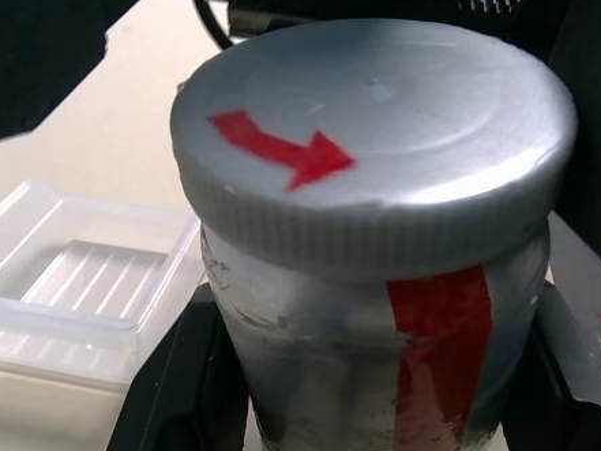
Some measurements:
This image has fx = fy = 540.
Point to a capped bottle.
(360, 365)

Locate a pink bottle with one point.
No pink bottle in view, so I can't say.

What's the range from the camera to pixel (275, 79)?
7.7 centimeters

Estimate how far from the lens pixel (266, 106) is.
7.1 centimeters

